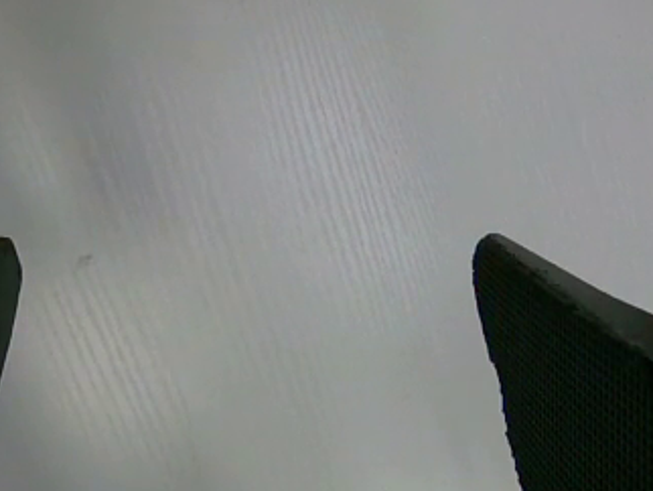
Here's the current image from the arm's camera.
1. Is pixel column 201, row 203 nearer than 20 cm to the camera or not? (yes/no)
No.
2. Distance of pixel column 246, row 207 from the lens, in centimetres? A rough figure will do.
33
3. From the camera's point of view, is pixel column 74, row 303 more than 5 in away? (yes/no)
Yes.
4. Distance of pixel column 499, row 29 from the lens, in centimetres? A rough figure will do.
37
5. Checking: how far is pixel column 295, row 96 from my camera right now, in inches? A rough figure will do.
13
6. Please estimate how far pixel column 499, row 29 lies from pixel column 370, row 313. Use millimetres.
144
